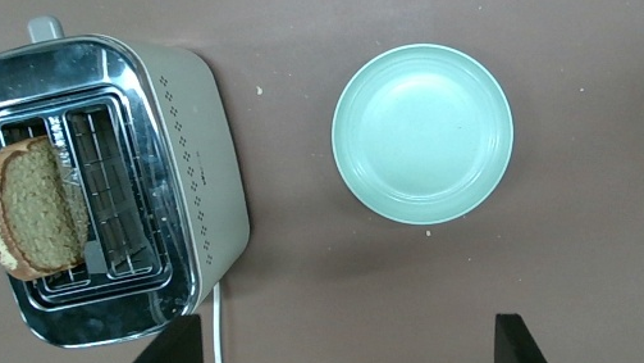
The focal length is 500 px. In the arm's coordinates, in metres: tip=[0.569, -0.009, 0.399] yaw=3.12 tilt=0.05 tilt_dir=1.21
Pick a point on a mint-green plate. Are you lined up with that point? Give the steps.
Mint-green plate: at (421, 123)
Going straight down, the gripper lands at: (378, 144)
Offset right in the image: about 0.050 m
Offset up in the image: about 0.022 m
Image right, in the arm's axes = (cos(yaw), sin(yaw)) = (cos(3.12), sin(3.12)) = (-1.000, 0.022)
Image up, in the arm's axes = (-sin(yaw), cos(yaw)) = (-0.022, -1.000)
Move = offset right * image right + offset up * image up = 0.050 * (-1.000, 0.022) + 0.022 * (-0.022, -1.000) = (-0.050, -0.021) m
Target = tip + move = (0.569, -0.009) + (-0.050, -0.021) = (0.519, -0.030) m
Length of the move = sqrt((-0.050)^2 + (-0.021)^2) = 0.054 m
Lined up (within 0.02 m)? 0.054 >= 0.02, so no
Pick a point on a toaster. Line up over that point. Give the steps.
Toaster: at (131, 114)
Going straight down, the gripper lands at: (378, 144)
Offset right in the image: about -0.185 m
Offset up in the image: about 0.052 m
Image right, in the arm's axes = (cos(yaw), sin(yaw)) = (cos(3.12), sin(3.12)) = (-1.000, 0.022)
Image up, in the arm's axes = (-sin(yaw), cos(yaw)) = (-0.022, -1.000)
Move = offset right * image right + offset up * image up = -0.185 * (-1.000, 0.022) + 0.052 * (-0.022, -1.000) = (0.184, -0.056) m
Target = tip + move = (0.569, -0.009) + (0.184, -0.056) = (0.753, -0.065) m
Length of the move = sqrt(0.184^2 + (-0.056)^2) = 0.192 m
Lined up to begin with (within 0.02 m)? 0.192 >= 0.02, so no
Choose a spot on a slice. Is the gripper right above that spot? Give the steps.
Slice: at (32, 213)
Going straight down, the gripper lands at: (378, 144)
Offset right in the image: about -0.254 m
Offset up in the image: about -0.018 m
Image right, in the arm's axes = (cos(yaw), sin(yaw)) = (cos(3.12), sin(3.12)) = (-1.000, 0.022)
Image up, in the arm's axes = (-sin(yaw), cos(yaw)) = (-0.022, -1.000)
Move = offset right * image right + offset up * image up = -0.254 * (-1.000, 0.022) + (-0.018) * (-0.022, -1.000) = (0.254, 0.012) m
Target = tip + move = (0.569, -0.009) + (0.254, 0.012) = (0.823, 0.003) m
Length of the move = sqrt(0.254^2 + 0.012^2) = 0.254 m
Lined up (within 0.02 m)? 0.254 >= 0.02, so no
